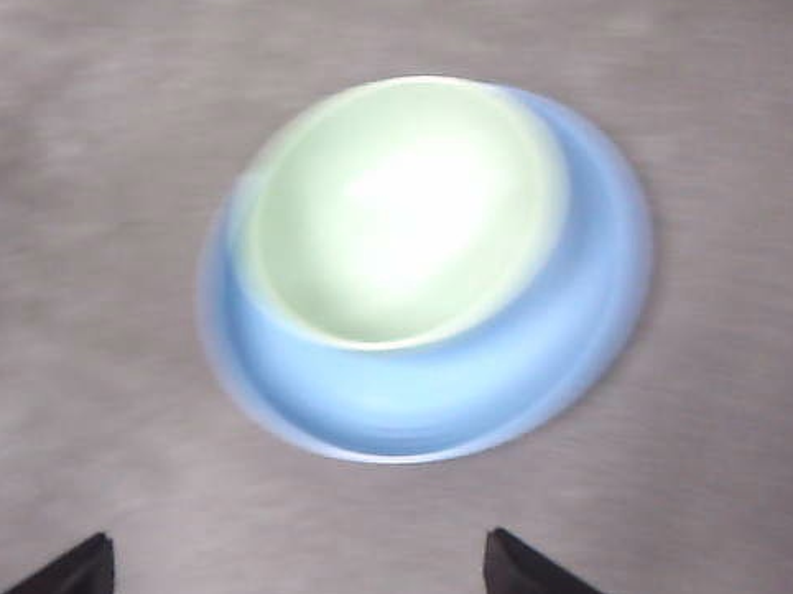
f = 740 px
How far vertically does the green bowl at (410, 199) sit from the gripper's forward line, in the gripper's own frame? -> up 0.7 in
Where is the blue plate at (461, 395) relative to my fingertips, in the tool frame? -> right 3.0 in, down 2.4 in, forward 8.4 in
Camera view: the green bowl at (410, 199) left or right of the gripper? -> right
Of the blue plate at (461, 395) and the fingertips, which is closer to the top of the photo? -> the blue plate at (461, 395)
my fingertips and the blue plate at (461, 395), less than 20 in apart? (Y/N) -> Y
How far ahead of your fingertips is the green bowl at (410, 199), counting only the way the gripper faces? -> 11.5 in
